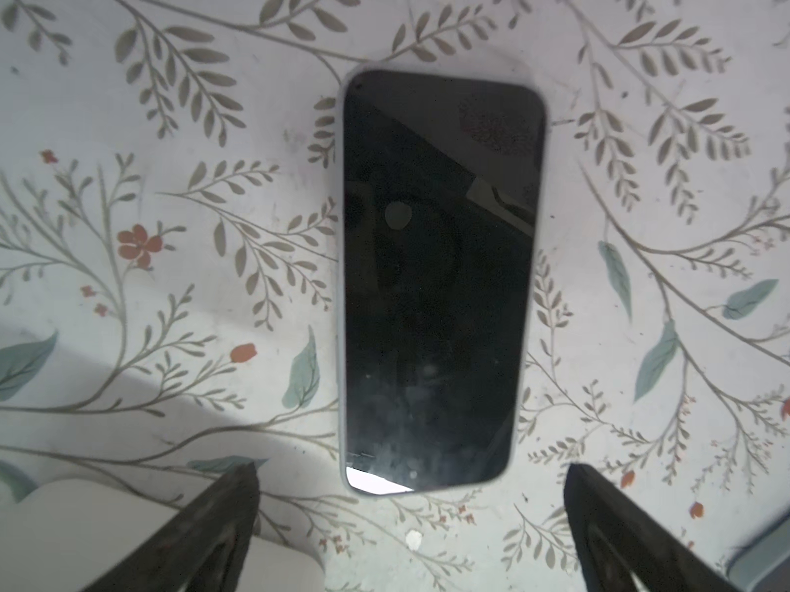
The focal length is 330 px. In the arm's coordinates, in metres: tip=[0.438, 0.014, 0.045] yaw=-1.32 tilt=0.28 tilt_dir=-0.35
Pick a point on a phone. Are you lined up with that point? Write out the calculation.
Phone: pixel (441, 142)
Going straight down, the gripper lands at: (403, 413)
Offset right in the picture ≈ 0.014 m
Offset up in the picture ≈ 0.090 m
Picture right, in the arm's axes = (cos(yaw), sin(yaw)) = (cos(-1.32), sin(-1.32)) = (0.248, -0.969)
Picture up, in the arm's axes = (-sin(yaw), cos(yaw)) = (0.969, 0.248)
Move = offset right × picture right + offset up × picture up = 0.014 × (0.248, -0.969) + 0.090 × (0.969, 0.248) = (0.091, 0.009) m
New position = tip + move = (0.438, 0.014) + (0.091, 0.009) = (0.529, 0.023) m
Length of the move = √(0.091² + 0.009²) = 0.091 m
Lined up (within 0.02 m)? 0.091 ≥ 0.02, so no
